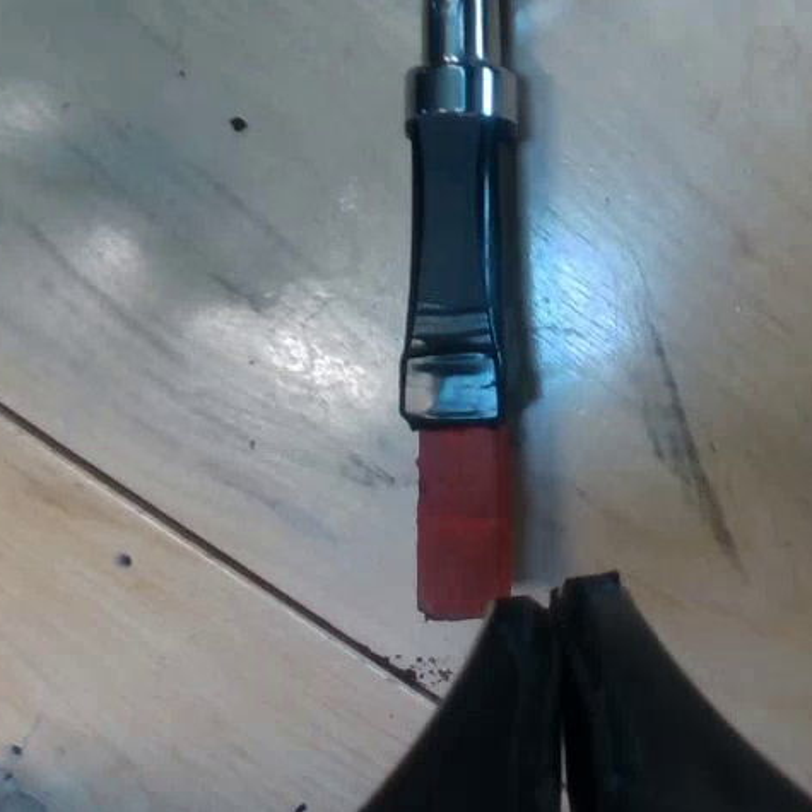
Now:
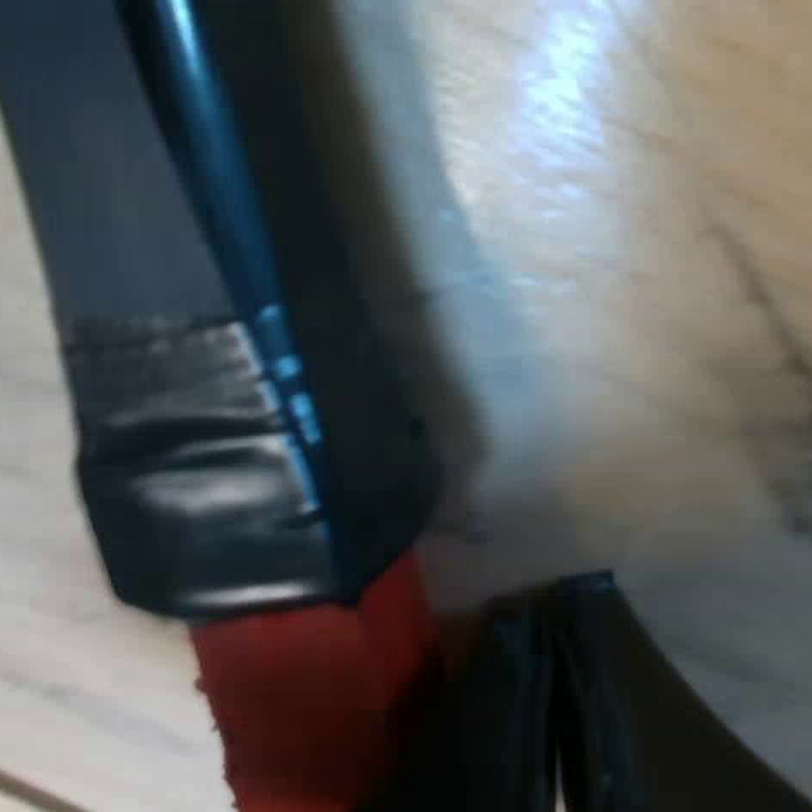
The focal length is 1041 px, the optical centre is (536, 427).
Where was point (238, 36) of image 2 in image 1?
[498, 218]
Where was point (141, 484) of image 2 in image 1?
[426, 363]
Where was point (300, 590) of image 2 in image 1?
[480, 416]
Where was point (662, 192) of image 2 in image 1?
[626, 304]
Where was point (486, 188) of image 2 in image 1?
[559, 291]
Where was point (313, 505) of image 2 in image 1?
[491, 380]
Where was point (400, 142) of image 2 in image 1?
[529, 268]
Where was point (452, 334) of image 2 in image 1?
[532, 346]
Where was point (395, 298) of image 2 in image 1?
[512, 328]
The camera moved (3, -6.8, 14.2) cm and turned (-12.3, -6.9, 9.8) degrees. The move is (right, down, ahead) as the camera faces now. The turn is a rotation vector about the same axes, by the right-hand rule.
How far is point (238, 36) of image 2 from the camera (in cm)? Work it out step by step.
Same point in image 1: (498, 218)
Lens distortion: small
Without the rotation = (498, 218) rotated by (12.3, 6.9, -9.8) degrees = (568, -29)
Disparity in x = 568 - 238 = 330 px
Pixels from centre = 568 - 536 = 32 px
Depth = (focal length * move right - pixels from centre * move ahead) / disparity = (1041 * 3 - 32 * 14.2) / 330 = (3123 - 454.4) / 330 = 2668.6 / 330 = 8.1 cm
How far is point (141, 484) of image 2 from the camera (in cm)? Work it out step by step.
Same point in image 1: (426, 363)
Lens distortion: small
Without the rotation = (426, 363) rotated by (12.3, 6.9, -9.8) degrees = (521, 144)
Disparity in x = 521 - 141 = 380 px
Pixels from centre = 521 - 536 = -15 px
Depth = (focal length * move right - pixels from centre * move ahead) / disparity = (1041 * 3 - (-15) * 14.2) / 380 = (3123 - (-213)) / 380 = 3336 / 380 = 8.8 cm
